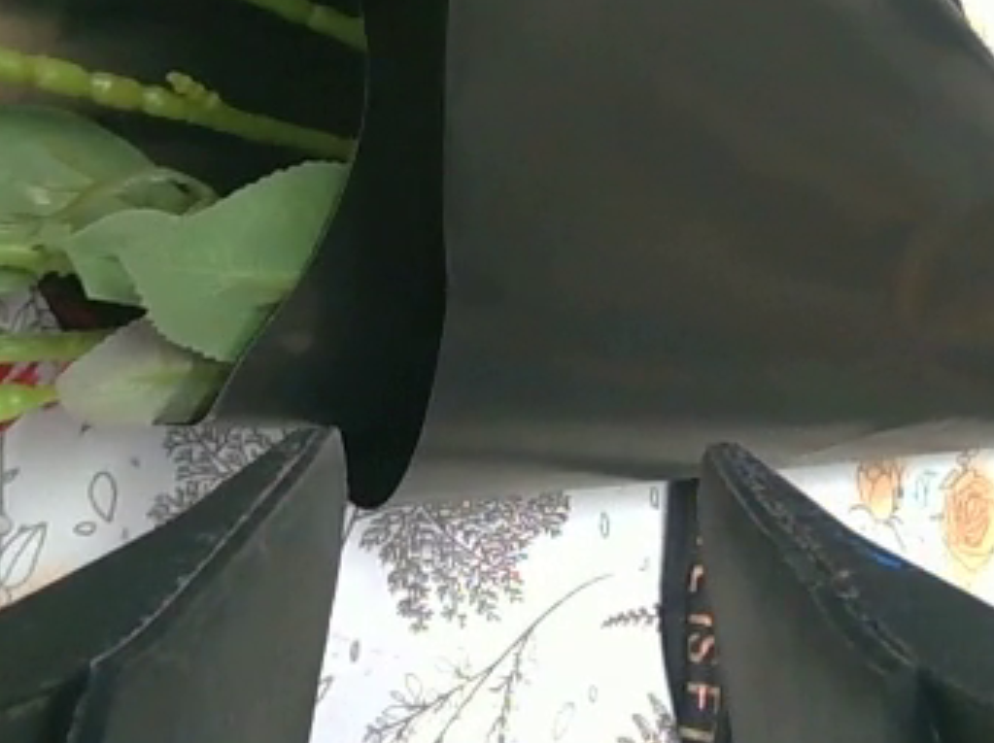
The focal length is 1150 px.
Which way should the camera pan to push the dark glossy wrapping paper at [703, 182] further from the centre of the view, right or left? left
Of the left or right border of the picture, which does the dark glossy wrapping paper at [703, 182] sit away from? left
